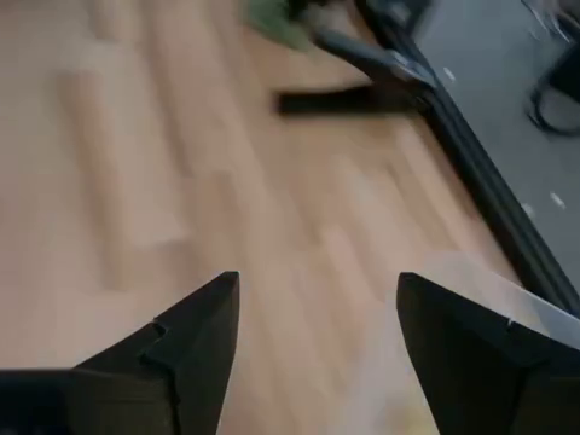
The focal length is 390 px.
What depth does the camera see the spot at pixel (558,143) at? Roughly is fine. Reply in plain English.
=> 186 cm or so.
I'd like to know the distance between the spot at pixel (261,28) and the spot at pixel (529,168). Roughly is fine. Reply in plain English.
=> ~173 cm
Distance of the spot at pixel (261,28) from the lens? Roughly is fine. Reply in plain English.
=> About 41 cm.
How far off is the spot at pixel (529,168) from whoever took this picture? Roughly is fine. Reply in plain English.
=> It's roughly 174 cm from the lens.
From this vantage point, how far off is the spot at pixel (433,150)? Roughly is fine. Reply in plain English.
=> Depth: 39 cm.
